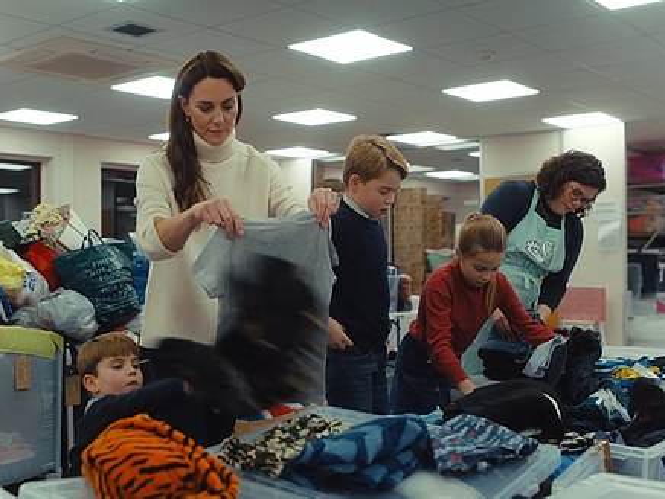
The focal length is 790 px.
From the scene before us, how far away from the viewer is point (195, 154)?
4.49ft

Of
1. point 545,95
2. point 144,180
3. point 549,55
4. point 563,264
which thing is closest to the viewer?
point 144,180

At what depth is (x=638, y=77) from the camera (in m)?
5.58

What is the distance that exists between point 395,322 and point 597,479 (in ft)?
11.5

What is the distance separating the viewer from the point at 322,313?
1.34 meters

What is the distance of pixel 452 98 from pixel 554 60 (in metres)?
1.25

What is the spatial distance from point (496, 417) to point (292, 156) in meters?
8.23

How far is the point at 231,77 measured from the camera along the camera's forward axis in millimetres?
1344

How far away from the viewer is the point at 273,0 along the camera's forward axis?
3861 millimetres

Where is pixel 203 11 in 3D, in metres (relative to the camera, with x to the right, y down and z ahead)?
(-0.66, -1.21, 4.01)

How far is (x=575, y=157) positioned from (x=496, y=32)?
8.37 ft

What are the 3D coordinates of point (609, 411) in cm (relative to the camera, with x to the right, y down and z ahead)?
(56, 33, 163)

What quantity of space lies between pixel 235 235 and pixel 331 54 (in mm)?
3818

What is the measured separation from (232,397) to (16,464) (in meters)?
1.60

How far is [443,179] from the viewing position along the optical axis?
13.2 metres

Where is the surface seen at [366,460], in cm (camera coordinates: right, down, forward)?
(5, 28, 106)

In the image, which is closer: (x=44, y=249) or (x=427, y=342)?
(x=427, y=342)

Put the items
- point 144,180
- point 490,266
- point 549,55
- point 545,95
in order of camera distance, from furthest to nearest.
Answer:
point 545,95, point 549,55, point 490,266, point 144,180

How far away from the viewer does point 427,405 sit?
6.51ft

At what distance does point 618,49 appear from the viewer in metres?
4.84

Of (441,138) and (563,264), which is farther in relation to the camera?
(441,138)

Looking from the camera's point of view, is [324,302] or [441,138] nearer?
[324,302]

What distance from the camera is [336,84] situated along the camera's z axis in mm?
5666
